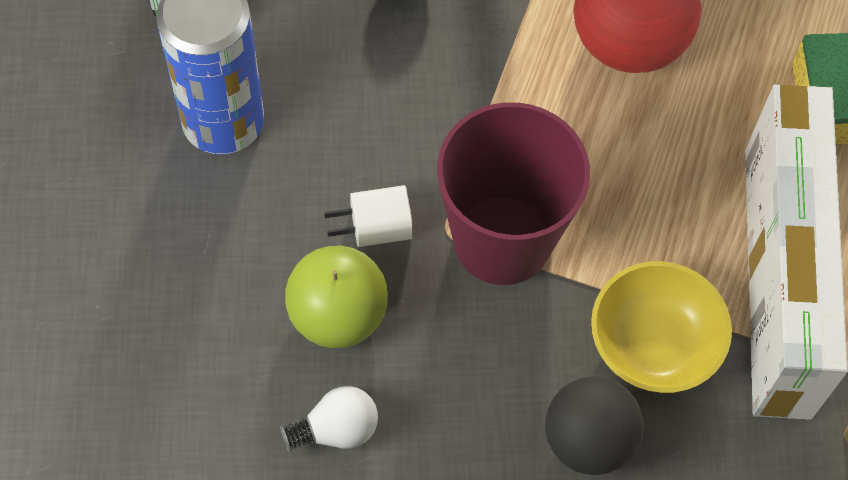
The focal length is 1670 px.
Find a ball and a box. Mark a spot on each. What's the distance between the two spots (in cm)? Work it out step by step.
Ball: at (594, 425), depth ≈ 93.9 cm
Box: at (794, 254), depth ≈ 94.7 cm
Difference across the image ≈ 14.9 cm
Depth difference = 94.7 - 93.9 = 0.8 cm
Total distance = √(difference across the image² + depth difference²) = √(14.9² + 0.8²) = 14.9 cm
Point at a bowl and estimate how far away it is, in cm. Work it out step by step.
Position in the image: (661, 326)
Edge pixels: (612, 277), (710, 376)
Apparent span = √((710 - 612)² + (376 - 277)²) = 139 px
Actual span ≈ 8.3 cm
Depth = focal length · actual span / apparent span = 1670 · 8.3 / 139 = 99.7 cm
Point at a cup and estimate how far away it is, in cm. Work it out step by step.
Position in the image: (510, 188)
Edge pixels: (445, 208), (589, 173)
Apparent span = √((589 - 445)² + (208 - 173)²) = 148 px
Actual span ≈ 8.5 cm
Depth = focal length · actual span / apparent span = 1670 · 8.5 / 148 = 95.9 cm
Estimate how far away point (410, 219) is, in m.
1.021
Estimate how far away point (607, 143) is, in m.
1.072
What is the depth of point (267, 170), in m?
1.061
